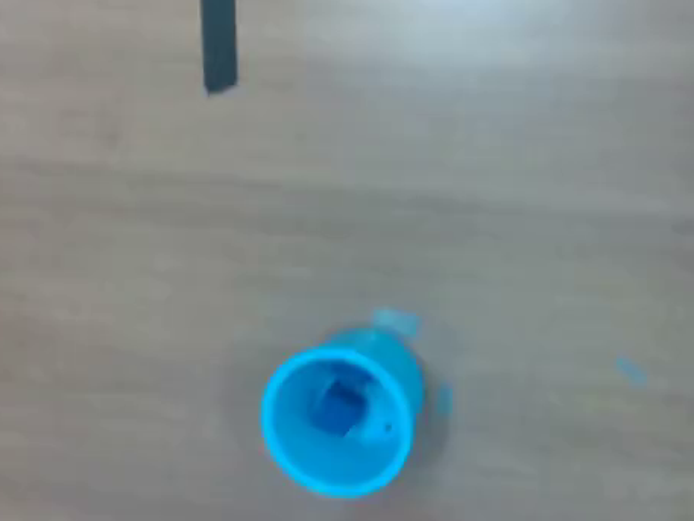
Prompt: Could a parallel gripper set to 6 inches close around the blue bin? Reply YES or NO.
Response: YES.

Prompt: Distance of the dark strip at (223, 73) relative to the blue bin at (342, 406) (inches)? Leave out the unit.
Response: 9

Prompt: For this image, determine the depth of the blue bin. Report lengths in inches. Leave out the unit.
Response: 25

